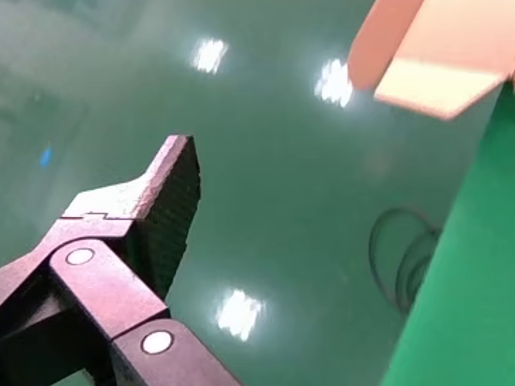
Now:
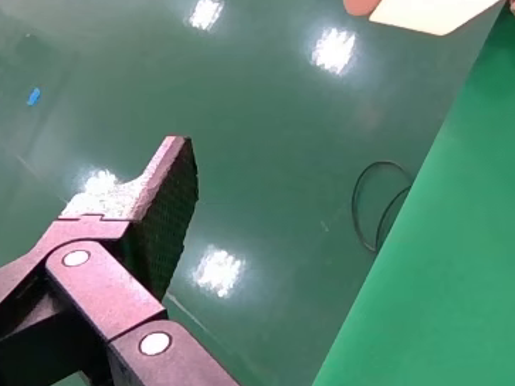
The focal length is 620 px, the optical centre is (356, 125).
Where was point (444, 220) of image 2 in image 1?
[464, 302]
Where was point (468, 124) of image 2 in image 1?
[481, 200]
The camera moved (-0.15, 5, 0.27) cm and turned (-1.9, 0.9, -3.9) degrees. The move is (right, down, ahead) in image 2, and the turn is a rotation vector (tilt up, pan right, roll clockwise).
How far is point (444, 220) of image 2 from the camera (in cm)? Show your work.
Match in image 1: (464, 302)
Lens distortion: small
Without the rotation = (464, 302) rotated by (1.9, -0.9, 3.9) degrees = (442, 286)
Parallax in y = 286 - 220 = 66 px
Pixels from centre = 286 - 125 = 161 px
Depth = (focal length · move down - pixels from centre · move ahead) / parallax = (620 · 5 - 161 · 0.27) / 66 = (3100 - 43.47) / 66 = 3056.53 / 66 = 46.3 cm
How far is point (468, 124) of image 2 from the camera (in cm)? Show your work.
Match in image 1: (481, 200)
Lens distortion: small
Without the rotation = (481, 200) rotated by (1.9, -0.9, 3.9) degrees = (466, 187)
Parallax in y = 187 - 124 = 63 px
Pixels from centre = 187 - 125 = 62 px
Depth = (focal length · move down - pixels from centre · move ahead) / parallax = (620 · 5 - 62 · 0.27) / 63 = (3100 - 16.74) / 63 = 3083.26 / 63 = 48.9 cm
